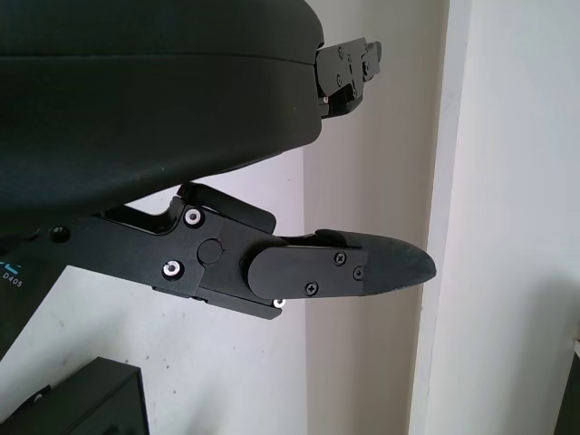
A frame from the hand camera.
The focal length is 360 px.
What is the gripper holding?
Nothing
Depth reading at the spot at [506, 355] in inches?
12.1 in.
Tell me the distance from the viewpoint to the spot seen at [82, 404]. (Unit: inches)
4.7 in.
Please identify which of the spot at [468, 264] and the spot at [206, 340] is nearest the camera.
The spot at [206, 340].
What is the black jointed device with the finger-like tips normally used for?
It is used by a robot to grasp and pick up objects.
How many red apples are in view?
None
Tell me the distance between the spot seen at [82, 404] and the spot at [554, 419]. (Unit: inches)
15.0 in.
